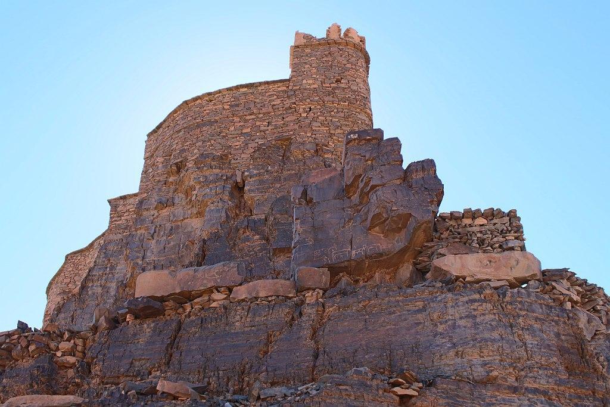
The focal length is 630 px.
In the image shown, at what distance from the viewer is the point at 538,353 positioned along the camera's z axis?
8.05m

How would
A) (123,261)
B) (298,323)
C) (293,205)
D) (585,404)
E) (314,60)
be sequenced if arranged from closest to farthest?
(585,404)
(298,323)
(293,205)
(123,261)
(314,60)

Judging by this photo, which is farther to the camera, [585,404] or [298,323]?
[298,323]

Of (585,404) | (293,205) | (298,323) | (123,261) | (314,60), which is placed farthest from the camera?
(314,60)

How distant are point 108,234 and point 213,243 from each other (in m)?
3.78

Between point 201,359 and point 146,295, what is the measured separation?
1.88 metres

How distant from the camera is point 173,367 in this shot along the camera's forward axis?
371 inches

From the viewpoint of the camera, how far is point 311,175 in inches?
476

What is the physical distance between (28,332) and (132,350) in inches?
81.7

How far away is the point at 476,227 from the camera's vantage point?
34.4 ft

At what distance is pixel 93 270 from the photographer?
47.5 feet

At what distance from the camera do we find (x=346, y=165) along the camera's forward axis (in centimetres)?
1156

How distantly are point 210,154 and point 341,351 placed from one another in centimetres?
740

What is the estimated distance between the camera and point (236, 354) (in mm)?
9273

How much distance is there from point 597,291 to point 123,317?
301 inches

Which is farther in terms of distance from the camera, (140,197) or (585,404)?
(140,197)

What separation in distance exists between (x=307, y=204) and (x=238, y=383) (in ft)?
12.6

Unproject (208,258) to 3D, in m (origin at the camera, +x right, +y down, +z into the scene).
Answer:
(-1.95, 1.10, 12.62)

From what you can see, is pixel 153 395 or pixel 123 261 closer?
pixel 153 395

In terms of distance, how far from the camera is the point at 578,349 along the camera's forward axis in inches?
332

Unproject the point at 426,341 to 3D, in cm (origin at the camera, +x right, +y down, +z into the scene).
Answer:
(163, 185, 840)

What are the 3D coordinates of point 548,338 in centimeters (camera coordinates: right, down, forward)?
(323, 179, 829)

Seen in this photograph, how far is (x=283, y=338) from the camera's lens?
9203 mm
